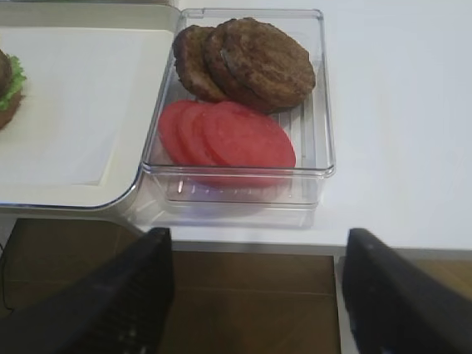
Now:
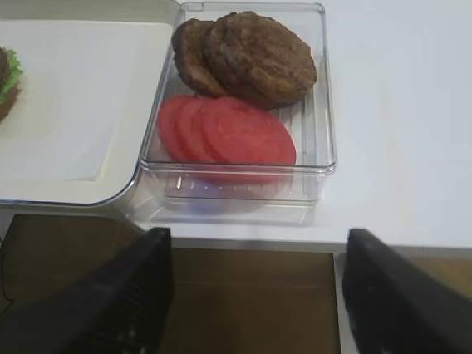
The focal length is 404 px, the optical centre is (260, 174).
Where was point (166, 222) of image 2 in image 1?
[167, 225]
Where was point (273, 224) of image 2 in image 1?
[273, 227]
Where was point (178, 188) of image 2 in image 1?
[179, 191]
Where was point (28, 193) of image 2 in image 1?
[31, 197]
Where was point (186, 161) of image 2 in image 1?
[187, 164]
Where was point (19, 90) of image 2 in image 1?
[22, 96]
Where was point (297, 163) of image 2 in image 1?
[297, 166]
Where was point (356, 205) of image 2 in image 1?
[355, 208]
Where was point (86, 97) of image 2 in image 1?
[88, 103]
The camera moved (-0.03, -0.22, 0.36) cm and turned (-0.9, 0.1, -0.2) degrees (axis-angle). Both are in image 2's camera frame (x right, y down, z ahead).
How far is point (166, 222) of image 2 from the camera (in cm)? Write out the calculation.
In image 1: (167, 225)
Lens distortion: small
With the camera's turn undone = (167, 225) rotated by (0.9, -0.1, 0.2) degrees = (166, 218)
Parallax in y = 218 - 222 = -4 px, too small to triangulate
Depth ≈ 30.1 cm
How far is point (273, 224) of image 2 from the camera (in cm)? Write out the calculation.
In image 1: (273, 227)
Lens distortion: small
With the camera's turn undone = (273, 227) rotated by (0.9, -0.1, 0.2) degrees = (272, 221)
Parallax in y = 221 - 224 = -3 px, too small to triangulate
Depth ≈ 30.0 cm
